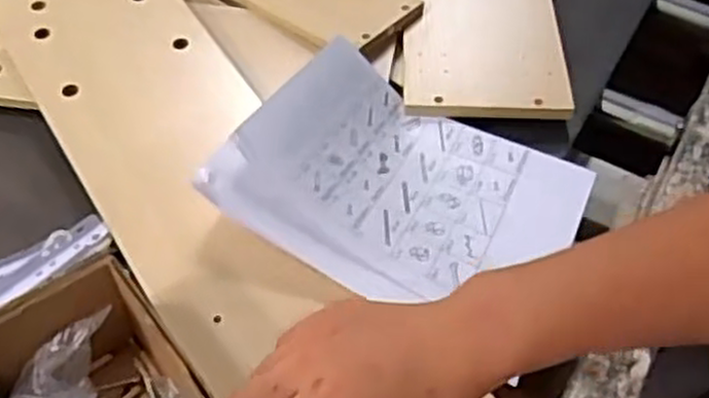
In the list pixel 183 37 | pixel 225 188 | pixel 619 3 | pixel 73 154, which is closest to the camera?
pixel 225 188

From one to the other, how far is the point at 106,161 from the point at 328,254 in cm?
21.4

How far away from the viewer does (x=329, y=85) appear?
70.2cm

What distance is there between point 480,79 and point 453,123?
0.055 meters

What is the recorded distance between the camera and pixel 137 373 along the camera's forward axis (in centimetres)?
59.4

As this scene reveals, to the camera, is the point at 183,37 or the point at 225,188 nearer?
the point at 225,188

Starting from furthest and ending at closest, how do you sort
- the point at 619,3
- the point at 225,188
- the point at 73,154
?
the point at 619,3, the point at 73,154, the point at 225,188

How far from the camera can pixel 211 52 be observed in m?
0.750

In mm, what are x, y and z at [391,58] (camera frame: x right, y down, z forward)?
(37, -141, 771)

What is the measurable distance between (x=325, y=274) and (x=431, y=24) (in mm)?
310

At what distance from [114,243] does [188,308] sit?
8.3 centimetres

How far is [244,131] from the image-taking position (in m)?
0.621

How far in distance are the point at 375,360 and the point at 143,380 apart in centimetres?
28.8

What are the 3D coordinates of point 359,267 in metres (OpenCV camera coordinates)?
(0.005, 0.050, 0.605)

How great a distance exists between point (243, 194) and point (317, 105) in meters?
0.120

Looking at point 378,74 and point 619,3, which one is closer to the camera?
point 378,74

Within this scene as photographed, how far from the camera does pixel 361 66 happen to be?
73.4 centimetres

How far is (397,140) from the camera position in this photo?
28.02 inches

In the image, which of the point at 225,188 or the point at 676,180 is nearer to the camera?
the point at 225,188

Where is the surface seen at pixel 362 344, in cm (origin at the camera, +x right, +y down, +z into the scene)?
(0.5, 6.2, 35.6)

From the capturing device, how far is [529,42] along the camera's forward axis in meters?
0.786

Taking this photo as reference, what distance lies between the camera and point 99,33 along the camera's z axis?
74.7 centimetres

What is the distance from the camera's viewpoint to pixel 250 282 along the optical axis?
2.021 ft
